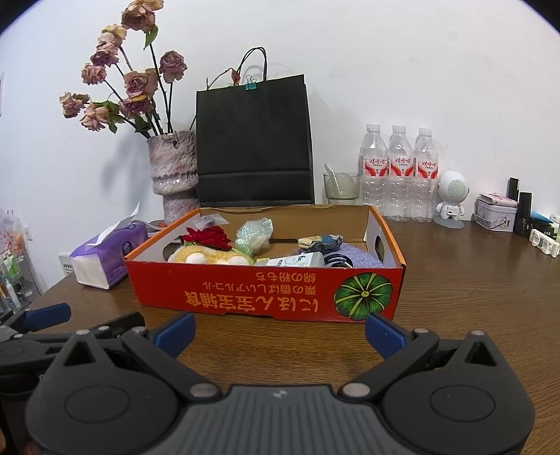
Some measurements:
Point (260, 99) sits 47.8 cm from the camera.
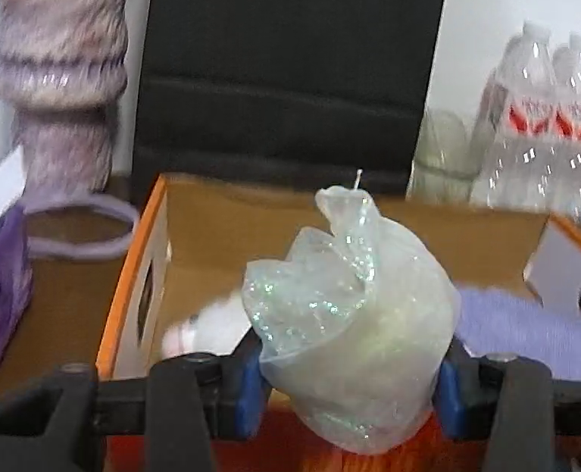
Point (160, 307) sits 39.2 cm from the camera.
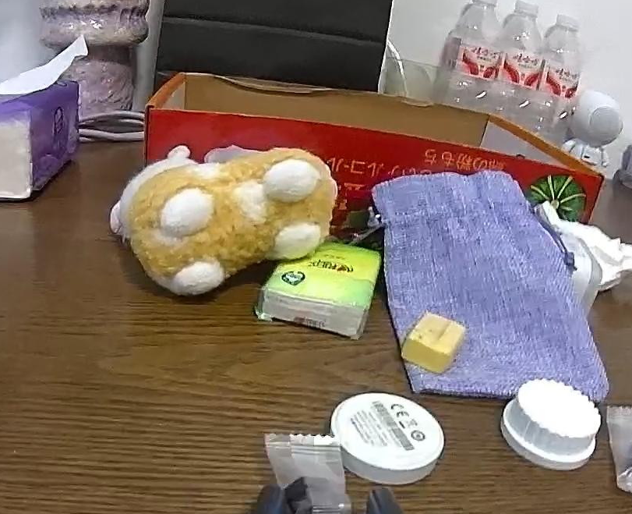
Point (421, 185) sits 31.6 cm from the camera.
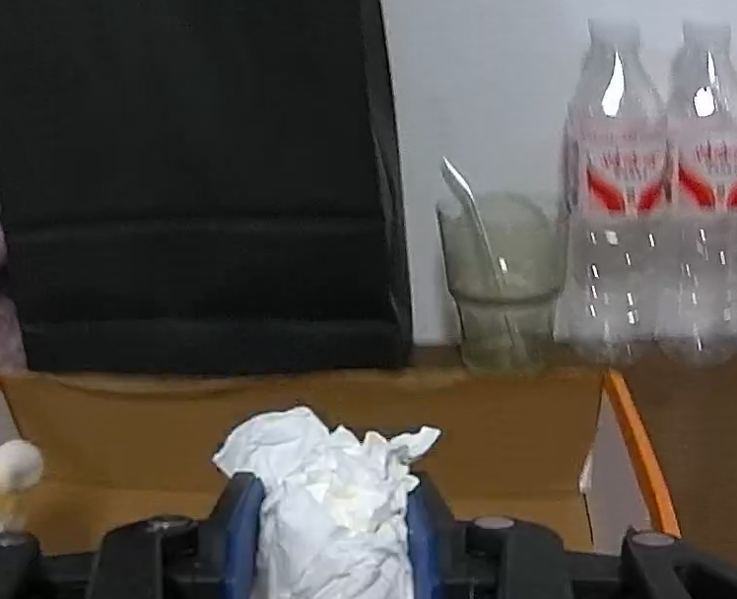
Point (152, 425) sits 36.9 cm from the camera.
